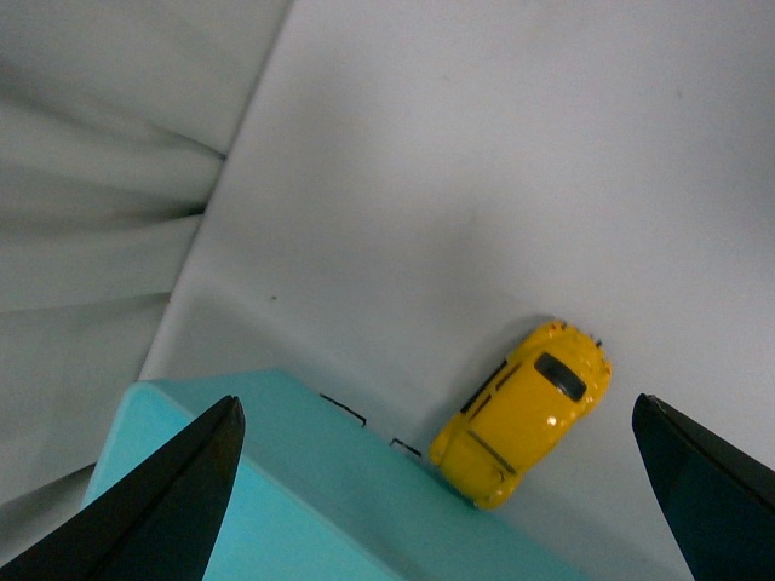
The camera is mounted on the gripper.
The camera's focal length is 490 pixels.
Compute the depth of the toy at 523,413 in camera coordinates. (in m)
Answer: roughly 0.225 m
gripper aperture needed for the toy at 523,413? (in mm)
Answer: roughly 43 mm
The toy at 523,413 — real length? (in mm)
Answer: roughly 103 mm
